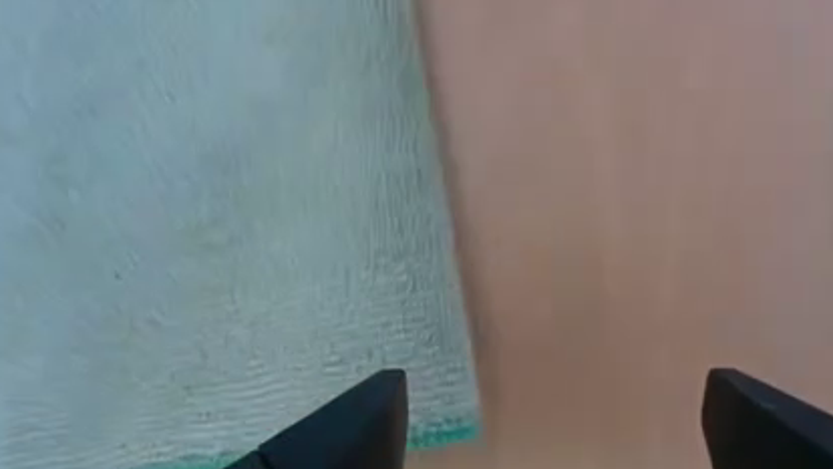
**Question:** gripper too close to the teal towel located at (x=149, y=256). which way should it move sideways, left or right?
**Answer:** Right

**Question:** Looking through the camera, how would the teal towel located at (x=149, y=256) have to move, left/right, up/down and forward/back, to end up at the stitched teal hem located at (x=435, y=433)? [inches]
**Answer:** Right: 2.8 inches, down: 1.6 inches, back: 0.2 inches

